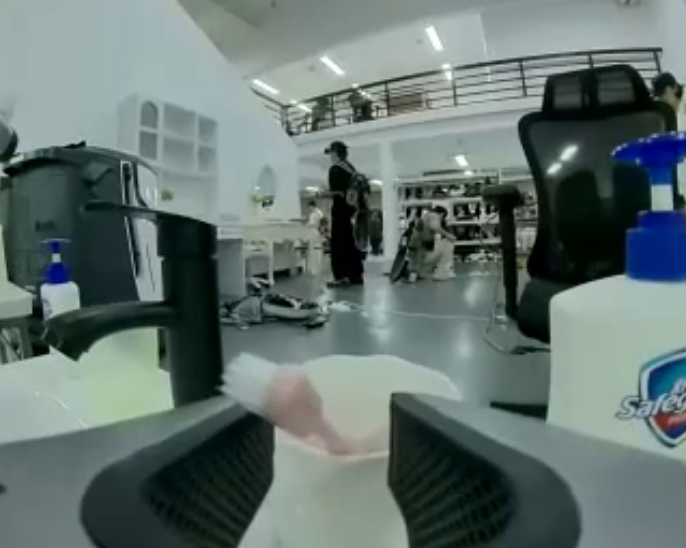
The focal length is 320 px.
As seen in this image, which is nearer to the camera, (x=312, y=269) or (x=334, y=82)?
(x=312, y=269)

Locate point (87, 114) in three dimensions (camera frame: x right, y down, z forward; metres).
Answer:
(-2.006, -1.181, 1.931)

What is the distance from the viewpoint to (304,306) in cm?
233.1

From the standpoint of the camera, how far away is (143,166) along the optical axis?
4.625 ft

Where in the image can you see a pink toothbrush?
(295, 407)

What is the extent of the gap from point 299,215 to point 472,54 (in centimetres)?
567.1

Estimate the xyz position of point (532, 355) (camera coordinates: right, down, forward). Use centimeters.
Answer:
(90.3, 41.0, 143.8)

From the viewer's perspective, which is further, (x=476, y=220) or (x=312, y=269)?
(x=476, y=220)

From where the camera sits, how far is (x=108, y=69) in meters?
2.01

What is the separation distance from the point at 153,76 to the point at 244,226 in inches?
68.91

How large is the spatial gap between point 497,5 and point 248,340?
681.7cm

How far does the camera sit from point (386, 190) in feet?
18.92

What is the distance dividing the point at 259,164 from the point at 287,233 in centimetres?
96.5

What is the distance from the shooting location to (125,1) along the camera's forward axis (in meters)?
1.97

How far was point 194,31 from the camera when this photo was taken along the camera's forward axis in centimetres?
275.3

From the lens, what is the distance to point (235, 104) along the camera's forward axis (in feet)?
11.26

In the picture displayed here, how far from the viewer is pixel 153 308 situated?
19.2 cm

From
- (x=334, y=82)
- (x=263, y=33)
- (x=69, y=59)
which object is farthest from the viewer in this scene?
(x=334, y=82)
